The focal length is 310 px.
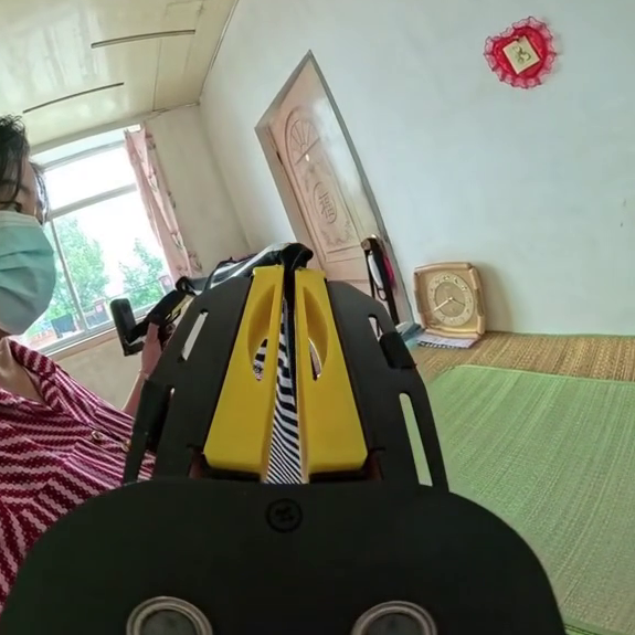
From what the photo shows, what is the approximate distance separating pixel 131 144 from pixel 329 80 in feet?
8.424

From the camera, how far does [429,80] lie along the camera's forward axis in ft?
3.492

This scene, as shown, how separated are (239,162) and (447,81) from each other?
95.17 inches

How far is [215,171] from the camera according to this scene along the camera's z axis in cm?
324.7

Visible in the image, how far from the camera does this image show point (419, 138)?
1271 millimetres

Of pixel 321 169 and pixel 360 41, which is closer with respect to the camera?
pixel 360 41

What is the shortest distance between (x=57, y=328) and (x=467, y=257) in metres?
3.875

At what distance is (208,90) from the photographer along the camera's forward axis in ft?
9.060

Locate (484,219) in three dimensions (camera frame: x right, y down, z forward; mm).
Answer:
(747, -409, 1212)

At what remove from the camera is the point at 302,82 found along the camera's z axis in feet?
5.569

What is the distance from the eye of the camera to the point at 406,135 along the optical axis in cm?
131.7

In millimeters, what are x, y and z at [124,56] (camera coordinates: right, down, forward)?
(-1694, -2291, 1741)

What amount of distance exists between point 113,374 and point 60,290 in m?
1.160

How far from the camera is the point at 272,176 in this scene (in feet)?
8.086

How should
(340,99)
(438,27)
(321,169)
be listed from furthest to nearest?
(321,169), (340,99), (438,27)

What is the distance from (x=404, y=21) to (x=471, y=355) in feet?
5.131

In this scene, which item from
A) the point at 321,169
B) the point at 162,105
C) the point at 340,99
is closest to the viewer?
the point at 340,99

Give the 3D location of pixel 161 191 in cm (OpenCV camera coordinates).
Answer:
(-171.5, -136.3, 291.6)

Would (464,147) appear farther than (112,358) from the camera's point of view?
No

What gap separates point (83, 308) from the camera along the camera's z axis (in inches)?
111.14

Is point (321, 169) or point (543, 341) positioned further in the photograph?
point (321, 169)

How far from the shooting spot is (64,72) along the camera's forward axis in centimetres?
150.7

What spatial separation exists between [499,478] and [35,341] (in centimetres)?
407.5
